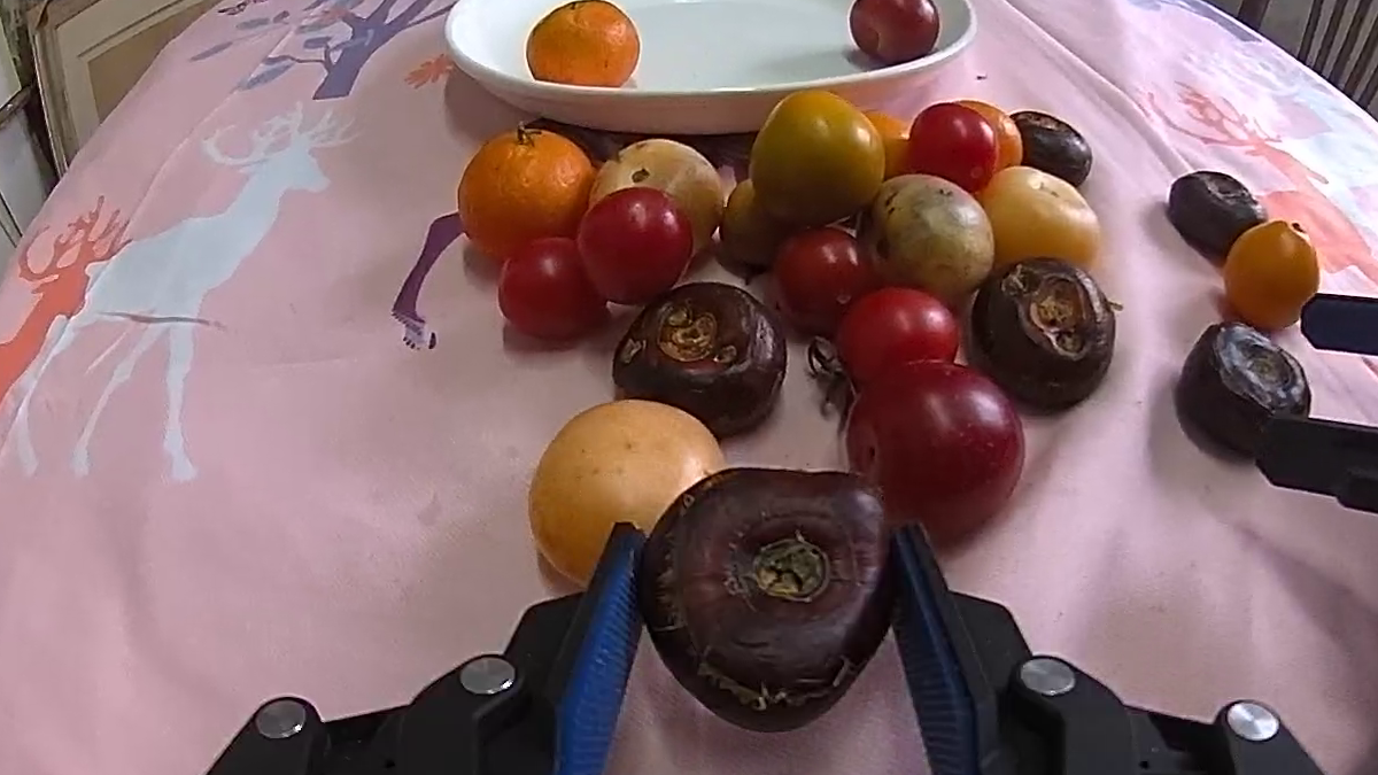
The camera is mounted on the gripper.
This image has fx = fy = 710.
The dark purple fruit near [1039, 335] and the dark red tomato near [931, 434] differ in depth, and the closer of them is the dark red tomato.
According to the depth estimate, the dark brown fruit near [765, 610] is 10.2 centimeters from the camera.
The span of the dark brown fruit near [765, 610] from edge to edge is 3.8 centimeters.
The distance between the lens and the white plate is 35.4 centimeters.
